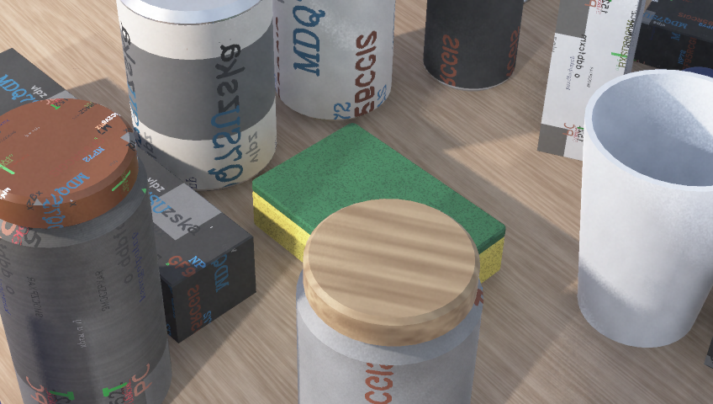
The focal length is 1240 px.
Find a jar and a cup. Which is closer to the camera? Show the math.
Jar: pixel (79, 258), depth ≈ 44.6 cm
Cup: pixel (643, 216), depth ≈ 50.3 cm
Comparison: 44.6 < 50.3
Closer to the camera: jar
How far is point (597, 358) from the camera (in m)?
0.56
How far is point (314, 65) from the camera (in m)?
0.65
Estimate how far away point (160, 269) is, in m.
0.54
